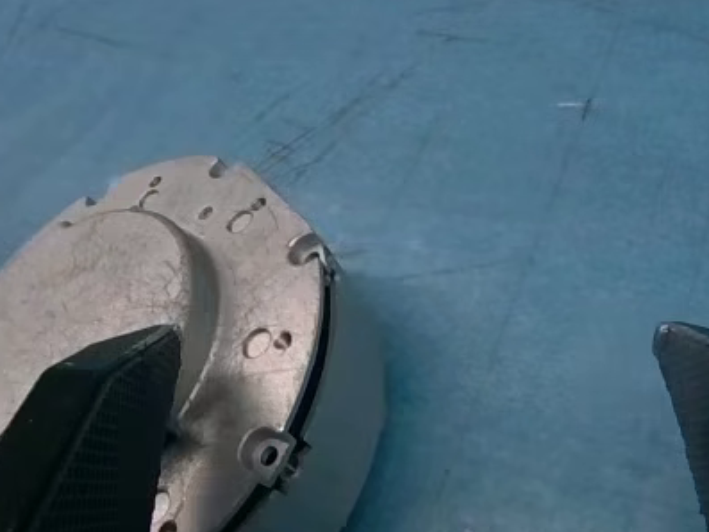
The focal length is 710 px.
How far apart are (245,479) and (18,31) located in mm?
270

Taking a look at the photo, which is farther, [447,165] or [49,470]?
[447,165]

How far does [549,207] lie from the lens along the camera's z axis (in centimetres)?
15.8

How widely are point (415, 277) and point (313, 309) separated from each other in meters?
0.049

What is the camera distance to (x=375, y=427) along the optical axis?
0.131m

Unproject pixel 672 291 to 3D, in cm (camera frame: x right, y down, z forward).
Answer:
(6.2, 0.5, 13.7)

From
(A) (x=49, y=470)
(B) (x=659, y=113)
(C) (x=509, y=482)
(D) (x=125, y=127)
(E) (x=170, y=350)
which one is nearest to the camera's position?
(A) (x=49, y=470)

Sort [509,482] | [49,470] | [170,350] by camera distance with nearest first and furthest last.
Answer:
[49,470]
[170,350]
[509,482]

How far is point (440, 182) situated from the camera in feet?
0.565

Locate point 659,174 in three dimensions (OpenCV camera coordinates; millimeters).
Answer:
(65, -20, 152)

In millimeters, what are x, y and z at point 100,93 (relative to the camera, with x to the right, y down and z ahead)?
(-91, -62, 249)

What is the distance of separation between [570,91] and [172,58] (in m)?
0.140

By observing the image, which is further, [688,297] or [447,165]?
[447,165]

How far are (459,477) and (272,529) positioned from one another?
0.040 m

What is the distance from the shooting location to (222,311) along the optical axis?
12.4 centimetres

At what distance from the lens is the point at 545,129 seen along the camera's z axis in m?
0.169

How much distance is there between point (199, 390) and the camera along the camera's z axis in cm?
11.7

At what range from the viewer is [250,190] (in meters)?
0.138

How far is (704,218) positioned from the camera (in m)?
0.143

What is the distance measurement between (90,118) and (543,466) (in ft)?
0.630

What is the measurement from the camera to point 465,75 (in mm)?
188

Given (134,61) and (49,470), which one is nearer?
(49,470)

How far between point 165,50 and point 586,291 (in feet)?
0.573
